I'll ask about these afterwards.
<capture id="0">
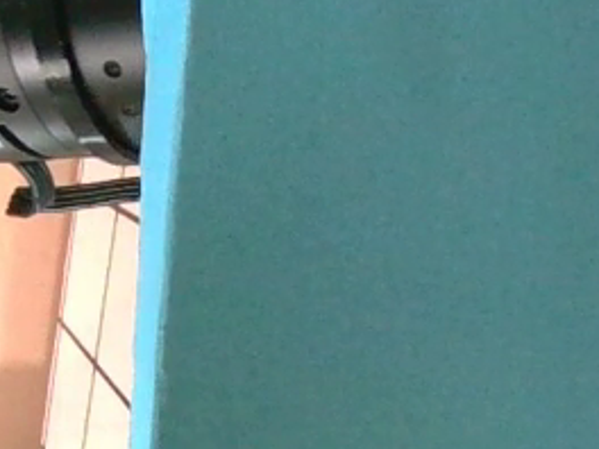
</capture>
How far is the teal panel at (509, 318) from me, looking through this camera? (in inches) Approx. 4.3 in.
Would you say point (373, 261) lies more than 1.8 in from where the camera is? Yes.
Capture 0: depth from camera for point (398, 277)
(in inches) Approx. 4.0 in.
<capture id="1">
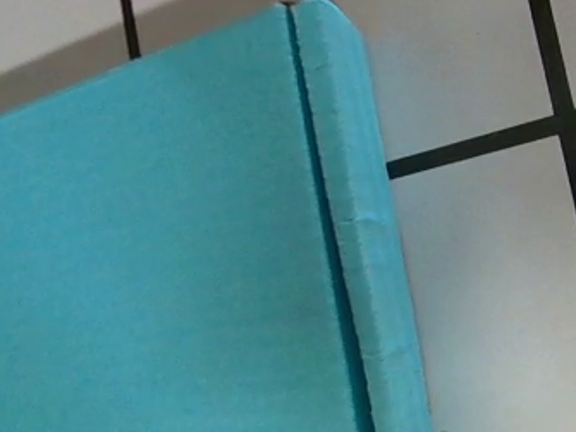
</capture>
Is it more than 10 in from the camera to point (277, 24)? No.
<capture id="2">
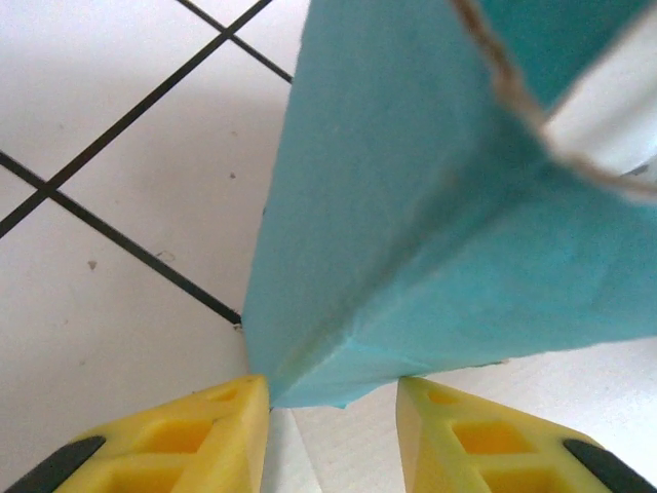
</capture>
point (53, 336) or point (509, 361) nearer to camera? Point (53, 336).
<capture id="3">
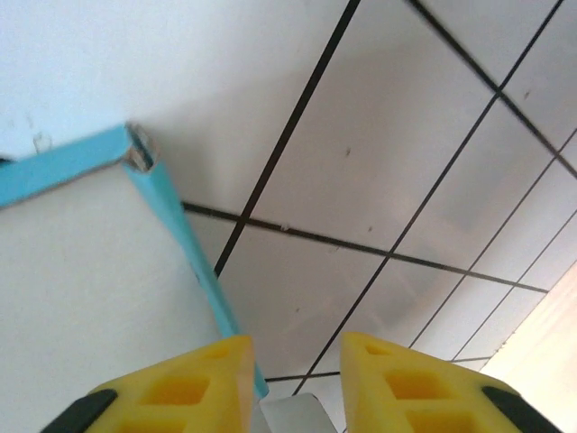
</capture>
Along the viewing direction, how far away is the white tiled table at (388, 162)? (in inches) Approx. 6.5 in.
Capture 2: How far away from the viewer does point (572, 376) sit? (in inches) Approx. 6.9 in.
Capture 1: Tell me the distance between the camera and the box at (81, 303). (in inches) Approx. 5.9 in.
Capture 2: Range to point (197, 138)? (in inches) Approx. 6.2 in.
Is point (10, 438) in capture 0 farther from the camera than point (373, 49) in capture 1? Yes.
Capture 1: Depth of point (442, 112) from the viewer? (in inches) Approx. 5.6 in.
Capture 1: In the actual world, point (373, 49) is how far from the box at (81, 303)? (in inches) Approx. 3.3 in.
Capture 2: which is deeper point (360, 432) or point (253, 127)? Point (253, 127).
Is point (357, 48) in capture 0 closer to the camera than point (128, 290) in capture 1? Yes.
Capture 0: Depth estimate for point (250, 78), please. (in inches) Approx. 3.8 in.
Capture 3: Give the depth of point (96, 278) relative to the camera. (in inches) Approx. 5.0 in.
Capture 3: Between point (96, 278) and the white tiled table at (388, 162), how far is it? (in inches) Approx. 5.1 in.
